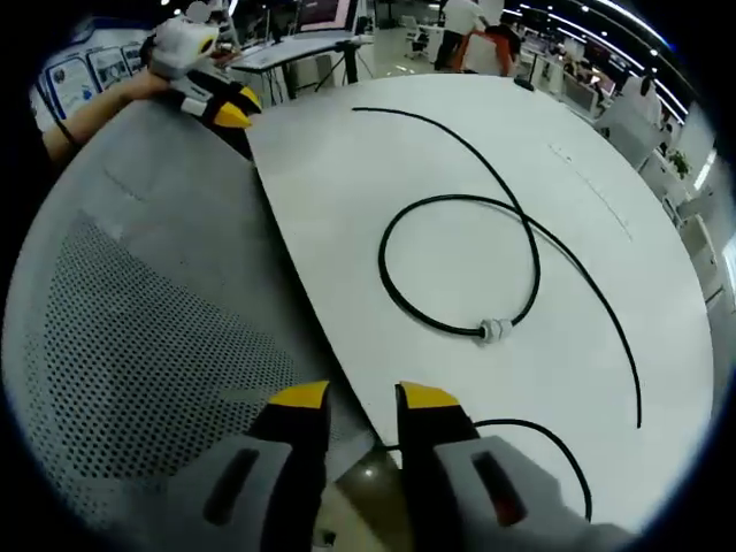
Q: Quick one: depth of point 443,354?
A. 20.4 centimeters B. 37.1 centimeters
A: A
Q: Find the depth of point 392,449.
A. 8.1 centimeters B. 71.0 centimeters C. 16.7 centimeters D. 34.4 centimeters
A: C
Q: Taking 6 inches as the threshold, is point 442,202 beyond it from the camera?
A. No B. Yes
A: B
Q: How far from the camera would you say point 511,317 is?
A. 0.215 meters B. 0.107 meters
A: A
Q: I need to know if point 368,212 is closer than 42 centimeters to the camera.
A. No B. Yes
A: B
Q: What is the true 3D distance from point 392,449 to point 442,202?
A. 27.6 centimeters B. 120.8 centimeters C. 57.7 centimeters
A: A
